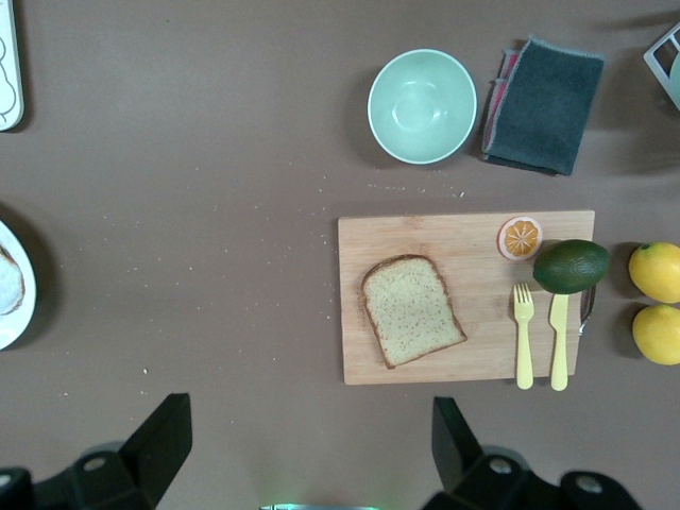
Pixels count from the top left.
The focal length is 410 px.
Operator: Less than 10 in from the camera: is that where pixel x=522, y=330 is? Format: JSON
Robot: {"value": false}
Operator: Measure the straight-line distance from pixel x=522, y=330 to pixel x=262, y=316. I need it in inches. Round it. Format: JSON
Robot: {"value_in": 14}
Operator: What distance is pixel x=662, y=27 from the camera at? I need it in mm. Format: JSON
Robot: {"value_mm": 480}
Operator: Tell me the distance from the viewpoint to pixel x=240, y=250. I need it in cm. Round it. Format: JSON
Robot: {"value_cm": 55}
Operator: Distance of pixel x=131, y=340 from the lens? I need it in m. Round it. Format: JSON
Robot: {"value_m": 0.58}
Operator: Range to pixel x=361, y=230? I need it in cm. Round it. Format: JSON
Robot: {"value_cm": 53}
